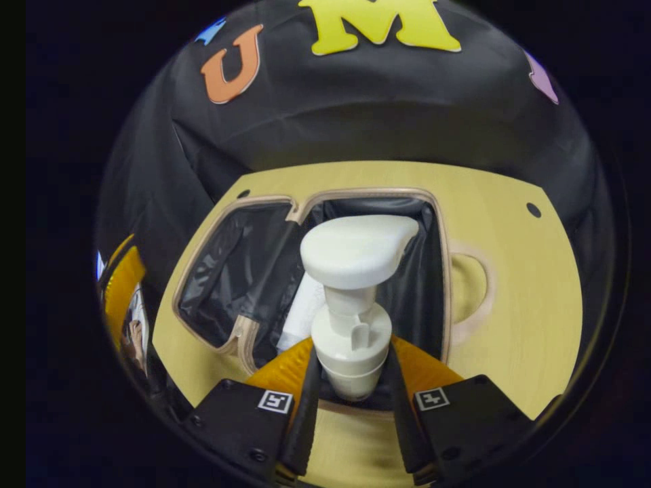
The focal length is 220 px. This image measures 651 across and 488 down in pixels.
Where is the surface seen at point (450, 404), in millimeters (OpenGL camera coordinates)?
(43, -64, -50)

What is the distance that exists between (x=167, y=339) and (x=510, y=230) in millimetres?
761

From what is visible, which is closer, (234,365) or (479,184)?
(234,365)

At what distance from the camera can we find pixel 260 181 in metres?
0.687

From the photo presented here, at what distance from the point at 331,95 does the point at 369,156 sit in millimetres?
254

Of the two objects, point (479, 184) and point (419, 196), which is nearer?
point (419, 196)

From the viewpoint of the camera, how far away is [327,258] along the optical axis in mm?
75

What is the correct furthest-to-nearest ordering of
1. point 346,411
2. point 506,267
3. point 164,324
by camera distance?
point 164,324
point 506,267
point 346,411

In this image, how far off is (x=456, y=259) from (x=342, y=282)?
336mm

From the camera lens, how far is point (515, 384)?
0.161m

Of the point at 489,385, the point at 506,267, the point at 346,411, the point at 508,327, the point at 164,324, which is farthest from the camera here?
the point at 164,324

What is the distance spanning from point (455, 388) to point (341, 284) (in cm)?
6.7

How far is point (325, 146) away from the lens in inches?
25.43

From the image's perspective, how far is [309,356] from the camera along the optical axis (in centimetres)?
11.1

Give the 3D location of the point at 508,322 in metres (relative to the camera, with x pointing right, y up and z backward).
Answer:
(0.271, -0.127, -0.230)

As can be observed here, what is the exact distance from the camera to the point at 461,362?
0.736 feet

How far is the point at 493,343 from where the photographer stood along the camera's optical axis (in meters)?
0.220

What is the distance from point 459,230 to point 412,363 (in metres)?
0.363

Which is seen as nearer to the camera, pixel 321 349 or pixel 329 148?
pixel 321 349

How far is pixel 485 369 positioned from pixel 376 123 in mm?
687

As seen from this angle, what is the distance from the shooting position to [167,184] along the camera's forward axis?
2.266 feet

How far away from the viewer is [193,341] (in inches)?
13.22

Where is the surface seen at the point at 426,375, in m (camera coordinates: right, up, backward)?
(0.046, -0.068, -0.079)
